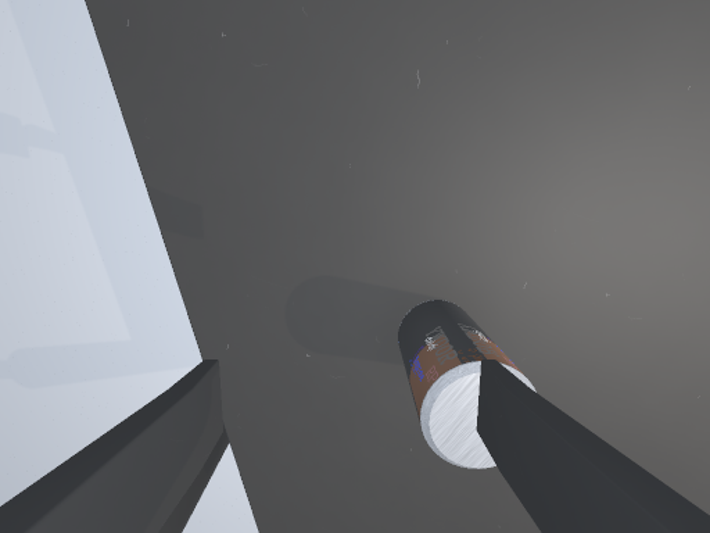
In camera coordinates, the can at (x=448, y=378) has a depth of 7.3 inches.
In camera coordinates, the spot at pixel (x=65, y=81) has a depth of 37.5 inches.
In camera coordinates, the spot at pixel (x=65, y=379) has a depth of 44.5 inches.
In camera coordinates, the spot at pixel (x=243, y=526) has a depth of 48.6 inches.
In camera coordinates, the spot at pixel (x=175, y=81) has a depth of 10.6 inches.
